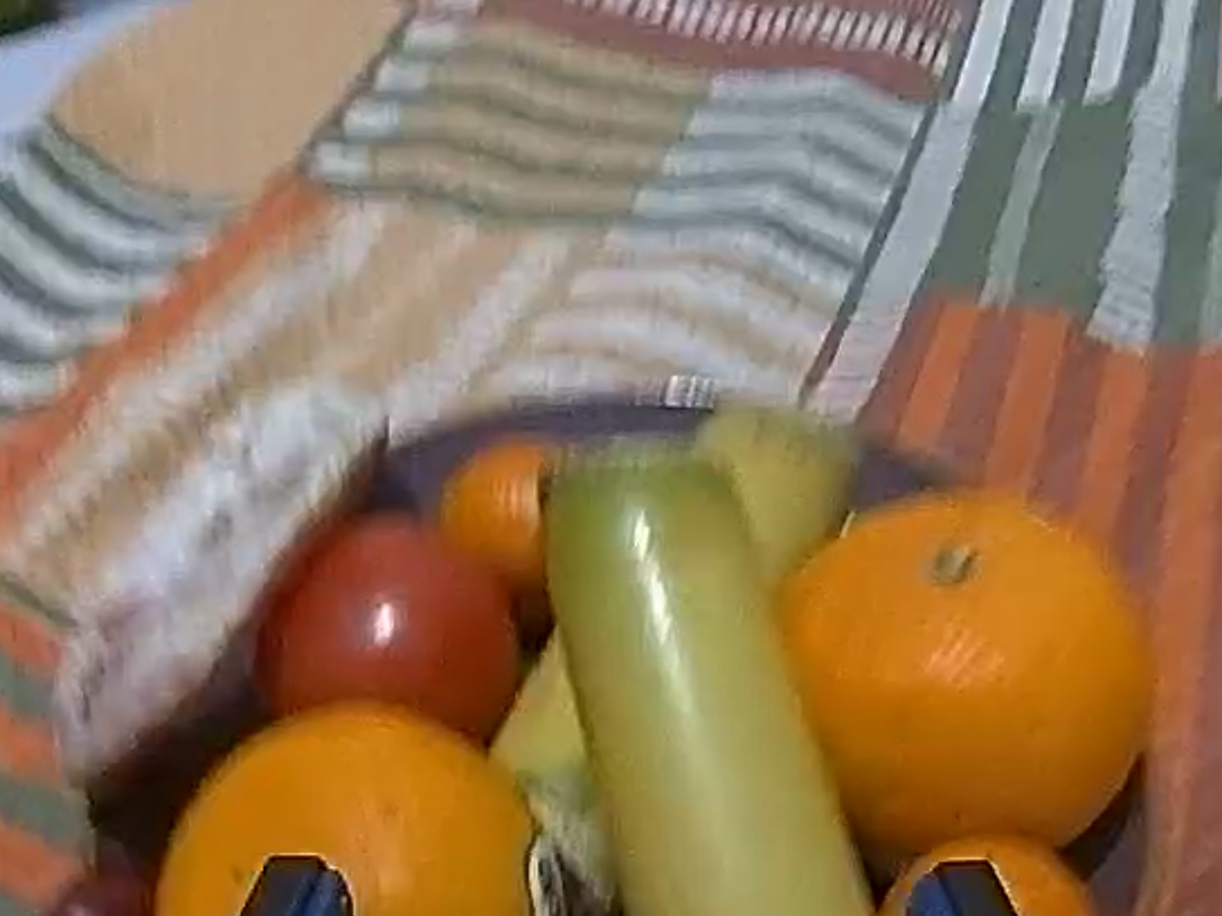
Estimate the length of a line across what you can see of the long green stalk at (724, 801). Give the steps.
Physical size ≈ 3.3 cm
Edge pixels: (605, 838), (827, 771)
Apparent size = sqrt((827 - 605)^2 + (838 - 771)^2) = 232 px
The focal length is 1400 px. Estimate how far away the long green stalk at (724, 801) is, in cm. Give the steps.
Distance = focal length * physical size / apparent size = 1400 * 3.3 / 232 = 19.9 cm
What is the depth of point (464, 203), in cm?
42.6
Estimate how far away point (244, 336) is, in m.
0.372
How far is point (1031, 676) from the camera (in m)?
0.207
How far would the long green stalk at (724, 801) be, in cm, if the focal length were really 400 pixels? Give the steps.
Distance = focal length * physical size / apparent size = 400 * 3.3 / 232 = 5.7 cm
